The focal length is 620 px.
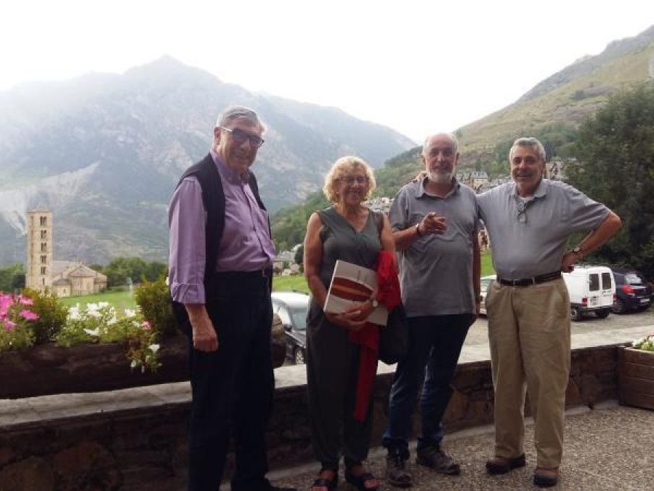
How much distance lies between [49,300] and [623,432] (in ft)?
12.3

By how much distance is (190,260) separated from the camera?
2740 mm

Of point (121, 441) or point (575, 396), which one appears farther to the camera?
point (575, 396)

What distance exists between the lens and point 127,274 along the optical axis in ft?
193

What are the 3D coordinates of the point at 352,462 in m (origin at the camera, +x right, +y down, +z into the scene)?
(0.13, 1.15, 3.30)

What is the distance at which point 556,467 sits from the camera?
11.2ft

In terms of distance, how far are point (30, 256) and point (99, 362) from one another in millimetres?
65101

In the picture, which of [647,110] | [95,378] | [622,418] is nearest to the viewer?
[95,378]

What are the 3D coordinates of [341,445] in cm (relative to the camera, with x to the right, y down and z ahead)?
(8, 106, 332)

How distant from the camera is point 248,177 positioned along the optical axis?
3186 mm

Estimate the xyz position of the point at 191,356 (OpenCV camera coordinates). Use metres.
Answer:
(-0.63, 0.51, 2.94)

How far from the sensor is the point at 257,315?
3016mm

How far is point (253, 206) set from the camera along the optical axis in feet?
10.2

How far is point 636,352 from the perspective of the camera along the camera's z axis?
4865 mm

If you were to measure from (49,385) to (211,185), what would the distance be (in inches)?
49.2

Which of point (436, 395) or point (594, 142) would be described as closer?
point (436, 395)

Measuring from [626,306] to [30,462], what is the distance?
65.5 feet

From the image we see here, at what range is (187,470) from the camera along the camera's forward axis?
3.29m

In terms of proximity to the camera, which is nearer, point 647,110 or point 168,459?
point 168,459

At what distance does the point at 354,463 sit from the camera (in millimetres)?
3302

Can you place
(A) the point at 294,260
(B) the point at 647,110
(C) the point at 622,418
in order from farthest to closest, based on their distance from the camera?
1. (A) the point at 294,260
2. (B) the point at 647,110
3. (C) the point at 622,418

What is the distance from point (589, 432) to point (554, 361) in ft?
3.82

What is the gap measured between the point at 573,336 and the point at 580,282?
539 inches
